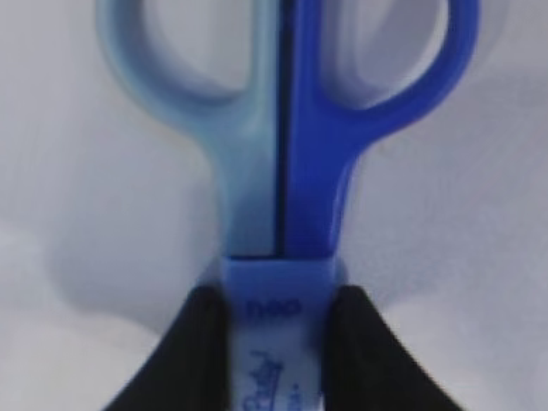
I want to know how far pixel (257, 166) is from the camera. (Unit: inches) About 4.0 inches.
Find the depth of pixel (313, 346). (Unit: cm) About 11.3 centimeters.
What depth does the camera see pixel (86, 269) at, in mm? About 117 millimeters.
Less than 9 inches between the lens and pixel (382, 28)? Yes.
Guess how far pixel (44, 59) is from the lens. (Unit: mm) About 100 millimeters.
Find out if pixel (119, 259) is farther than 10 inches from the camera No.
